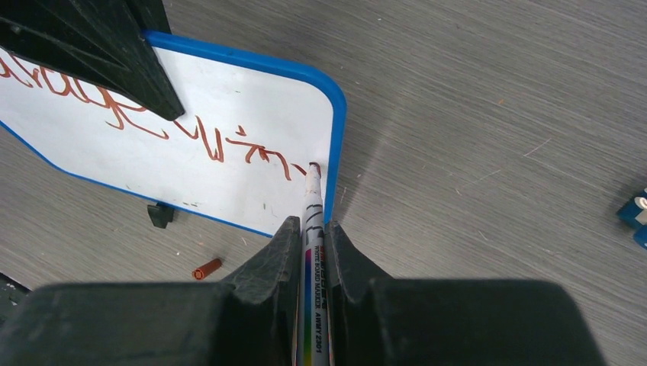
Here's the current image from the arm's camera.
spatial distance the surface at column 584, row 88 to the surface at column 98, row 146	0.420 m
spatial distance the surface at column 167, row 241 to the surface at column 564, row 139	0.409 m
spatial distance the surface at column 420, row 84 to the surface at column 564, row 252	0.208 m
